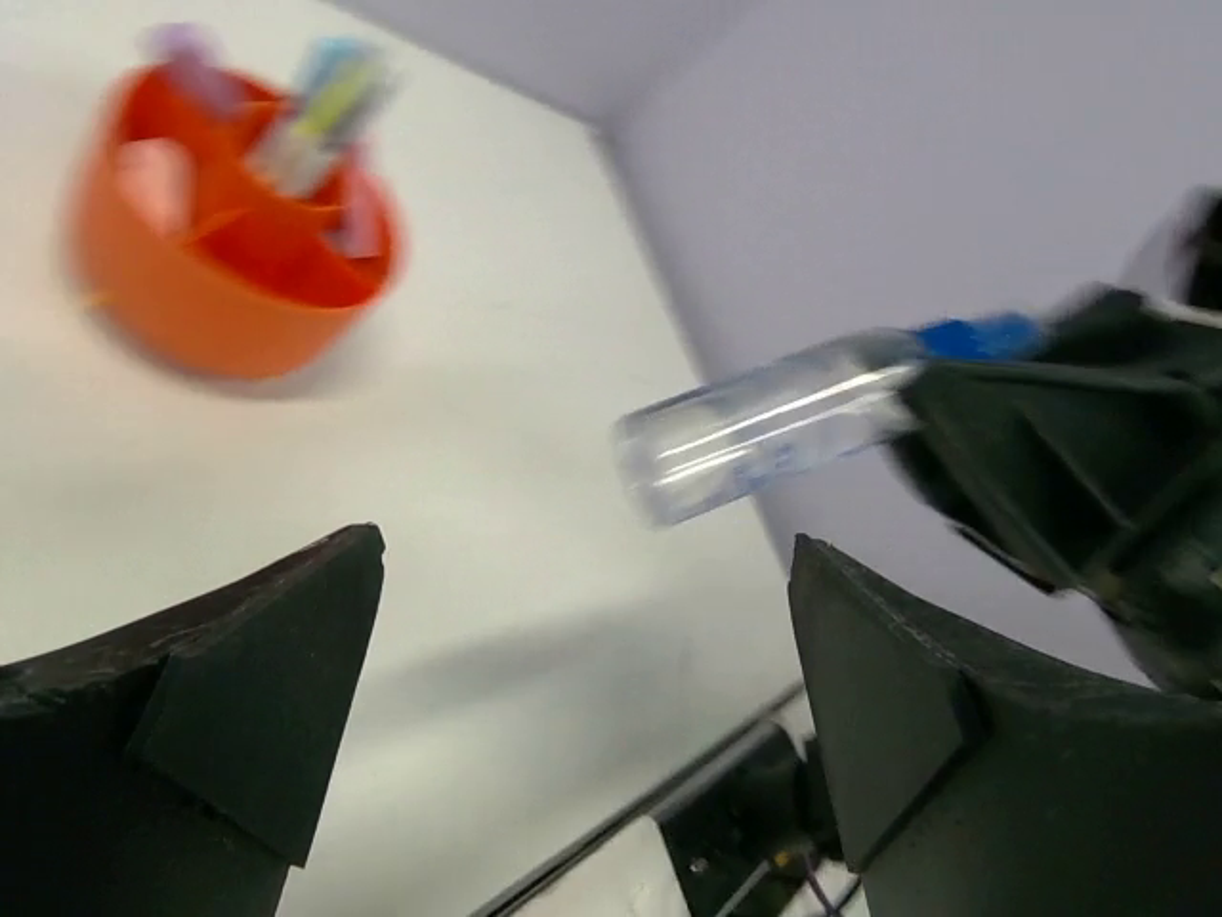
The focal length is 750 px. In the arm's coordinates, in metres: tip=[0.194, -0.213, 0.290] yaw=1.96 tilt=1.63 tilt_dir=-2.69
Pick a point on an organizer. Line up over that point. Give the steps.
Organizer: pixel (243, 295)
Spot straight below the gripper: (84, 849)
Offset right in the image ≈ -0.063 m, after correcting for the viewing angle (in raw pixels, the point is right of the landing spot)
Offset up in the image ≈ 0.201 m
Image right, in the arm's axes = (cos(yaw), sin(yaw)) = (cos(1.96), sin(1.96)) = (-0.379, 0.925)
Image up, in the arm's axes = (-sin(yaw), cos(yaw)) = (-0.925, -0.379)
Move = offset right · image right + offset up · image up = -0.063 · (-0.379, 0.925) + 0.201 · (-0.925, -0.379) = (-0.162, -0.134) m
New position = tip + move = (0.194, -0.213) + (-0.162, -0.134) = (0.032, -0.347) m
Length of the move = √((-0.162)² + (-0.134)²) = 0.210 m
Lined up to begin with (within 0.02 m)? 0.210 ≥ 0.02, so no
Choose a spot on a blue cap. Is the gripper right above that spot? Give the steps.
Blue cap: pixel (1007, 335)
Spot straight below the gripper: (84, 849)
Offset right in the image ≈ 0.105 m
Offset up in the image ≈ 0.102 m
Image right, in the arm's axes = (cos(yaw), sin(yaw)) = (cos(1.96), sin(1.96)) = (-0.379, 0.925)
Image up, in the arm's axes = (-sin(yaw), cos(yaw)) = (-0.925, -0.379)
Move = offset right · image right + offset up · image up = 0.105 · (-0.379, 0.925) + 0.102 · (-0.925, -0.379) = (-0.134, 0.058) m
New position = tip + move = (0.194, -0.213) + (-0.134, 0.058) = (0.060, -0.155) m
Length of the move = √((-0.134)² + 0.058²) = 0.146 m
Lined up (within 0.02 m)? 0.146 ≥ 0.02, so no
